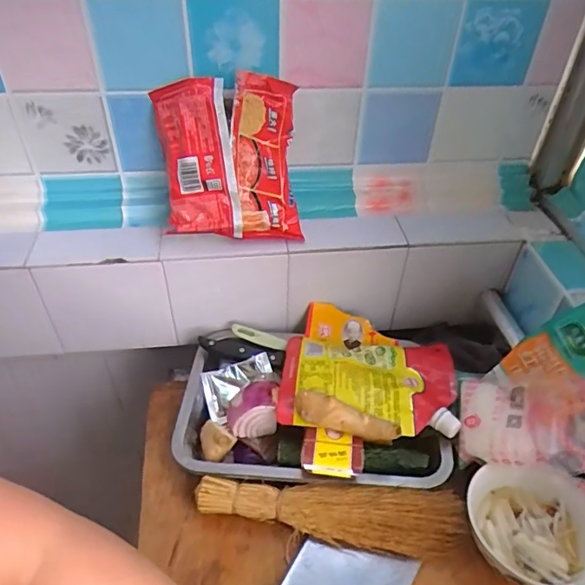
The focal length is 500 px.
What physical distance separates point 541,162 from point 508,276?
0.528 feet

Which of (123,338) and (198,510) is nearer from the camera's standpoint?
(198,510)

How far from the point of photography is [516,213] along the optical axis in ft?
2.193

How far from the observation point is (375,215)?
2.136 feet

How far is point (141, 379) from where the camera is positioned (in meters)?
0.834

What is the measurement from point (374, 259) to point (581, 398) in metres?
0.267

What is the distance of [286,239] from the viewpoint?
60.4cm

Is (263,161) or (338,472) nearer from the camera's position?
(338,472)

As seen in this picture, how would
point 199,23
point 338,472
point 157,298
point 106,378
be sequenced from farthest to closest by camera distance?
point 106,378
point 157,298
point 199,23
point 338,472

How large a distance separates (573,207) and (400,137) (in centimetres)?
25.0

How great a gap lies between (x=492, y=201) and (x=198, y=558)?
558mm

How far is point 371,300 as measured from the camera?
66.9 centimetres

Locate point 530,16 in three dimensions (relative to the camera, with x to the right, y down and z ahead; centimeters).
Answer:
(26.6, -30.9, 55.6)

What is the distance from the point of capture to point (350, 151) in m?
0.643

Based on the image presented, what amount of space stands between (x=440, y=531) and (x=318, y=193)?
1.369 ft

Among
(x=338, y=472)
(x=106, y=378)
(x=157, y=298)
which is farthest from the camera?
(x=106, y=378)

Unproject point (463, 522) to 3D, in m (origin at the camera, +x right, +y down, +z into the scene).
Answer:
(0.163, 0.218, 0.473)

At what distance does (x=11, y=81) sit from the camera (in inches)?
21.23

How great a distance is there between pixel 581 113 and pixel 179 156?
0.489 metres

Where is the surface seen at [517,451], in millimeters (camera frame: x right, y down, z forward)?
(216, 153, 477)

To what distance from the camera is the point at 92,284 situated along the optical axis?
1.944ft

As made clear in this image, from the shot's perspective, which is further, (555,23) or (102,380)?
(102,380)

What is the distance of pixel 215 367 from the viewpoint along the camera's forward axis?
61.5 cm
